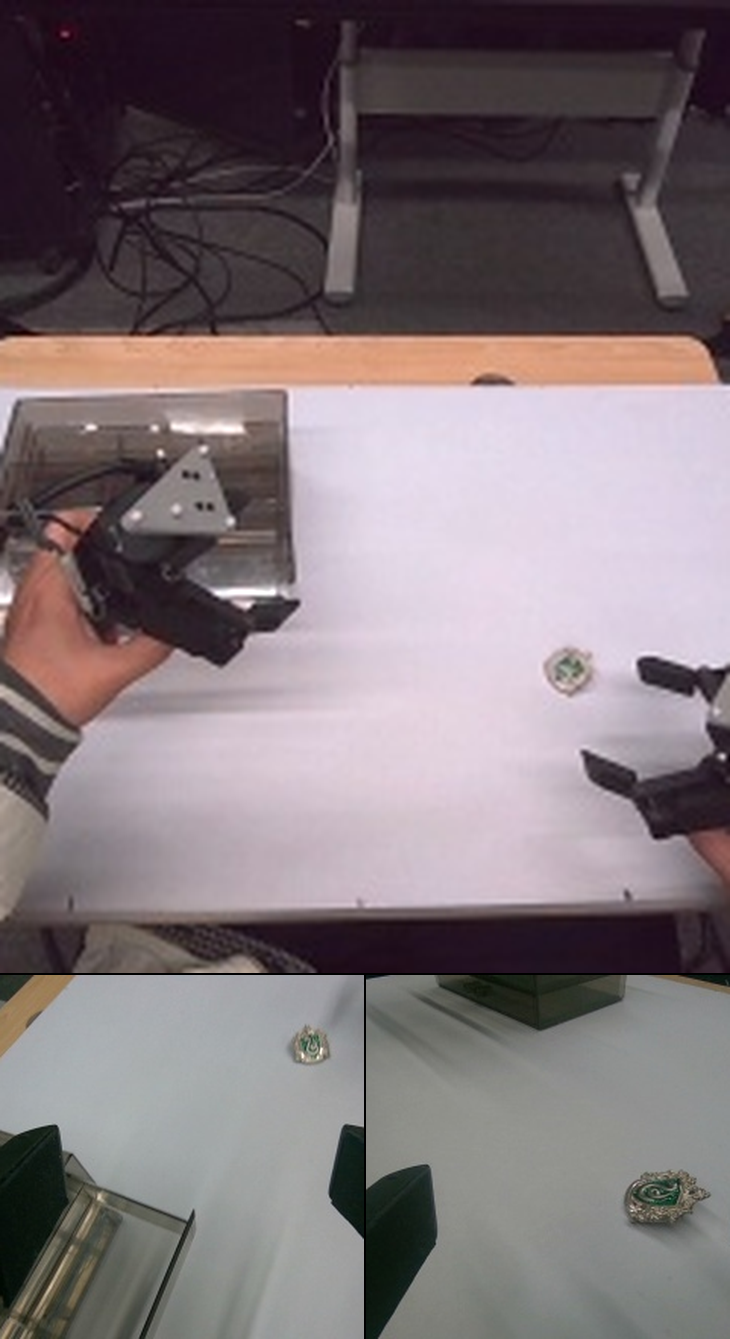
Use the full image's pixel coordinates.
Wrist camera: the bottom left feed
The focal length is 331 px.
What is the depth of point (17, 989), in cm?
170.4
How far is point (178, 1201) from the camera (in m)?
0.270
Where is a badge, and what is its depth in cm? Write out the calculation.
Location: (311, 1045)
Endpoints: (311, 1027), (311, 1063)
Apparent size = 1063 - 1027 = 36 px
True size: about 3.6 cm
Depth = focal length * true size / apparent size = 331 * 3.6 / 36 = 33.1 cm
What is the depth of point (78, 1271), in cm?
22.7
